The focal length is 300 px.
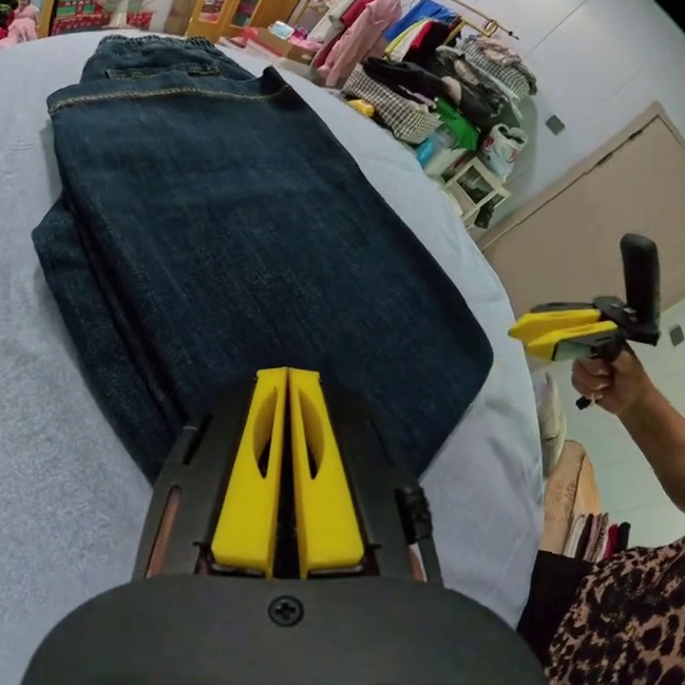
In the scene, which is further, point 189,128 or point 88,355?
point 189,128

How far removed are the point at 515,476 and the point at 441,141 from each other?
67.20 inches

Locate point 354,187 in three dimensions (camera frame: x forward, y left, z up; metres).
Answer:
(0.277, -0.016, 0.152)

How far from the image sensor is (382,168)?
1.405 feet

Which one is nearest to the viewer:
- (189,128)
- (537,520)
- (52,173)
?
(52,173)

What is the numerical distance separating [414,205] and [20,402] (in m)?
0.484

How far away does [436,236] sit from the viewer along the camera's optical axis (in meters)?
0.414

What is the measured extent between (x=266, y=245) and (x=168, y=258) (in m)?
0.069

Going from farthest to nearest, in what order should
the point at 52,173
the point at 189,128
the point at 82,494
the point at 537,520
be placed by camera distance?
the point at 537,520 → the point at 189,128 → the point at 52,173 → the point at 82,494

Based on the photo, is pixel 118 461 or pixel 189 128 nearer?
pixel 118 461

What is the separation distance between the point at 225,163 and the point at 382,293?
0.161 m

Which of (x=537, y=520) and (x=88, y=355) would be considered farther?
(x=537, y=520)

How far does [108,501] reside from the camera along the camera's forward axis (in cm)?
9.3

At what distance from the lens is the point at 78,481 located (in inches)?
3.50

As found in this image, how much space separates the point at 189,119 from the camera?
197 mm

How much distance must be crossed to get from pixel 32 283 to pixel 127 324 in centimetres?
8.1

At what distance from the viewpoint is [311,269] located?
205 mm

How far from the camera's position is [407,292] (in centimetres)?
26.2

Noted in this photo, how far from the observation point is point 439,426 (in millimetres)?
225

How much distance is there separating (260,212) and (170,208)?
0.212 feet

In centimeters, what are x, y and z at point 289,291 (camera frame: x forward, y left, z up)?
(18.6, 3.2, 3.2)

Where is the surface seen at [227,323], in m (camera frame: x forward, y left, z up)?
(0.149, 0.060, 0.011)

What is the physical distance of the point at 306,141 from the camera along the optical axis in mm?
270
